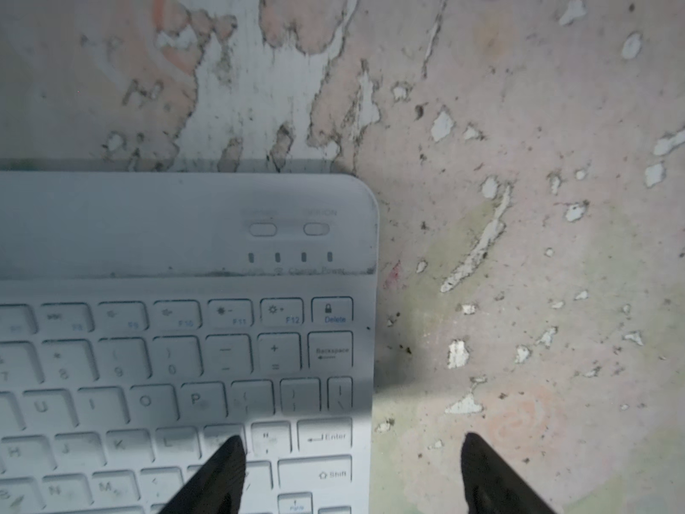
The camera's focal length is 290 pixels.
In camera coordinates, the white-keyed keypad at (152, 357) has a depth of 101 mm.
The surface at (149, 54) appears at a camera distance of 83 mm.
In terms of distance to the camera, between the surface at (418, 437) and the surface at (29, 43) the larger belongs to the surface at (418, 437).
The direct distance between the surface at (617, 18) and the white-keyed keypad at (152, 357) works out to 179 mm.
From the viewpoint of this photo, the surface at (312, 197) is 94 mm away.
The z-distance from the camera to the surface at (683, 181) is 99 mm.
The camera is separated from the surface at (245, 130) by 89 mm.
The range from the camera to the surface at (617, 18) is 86 mm.
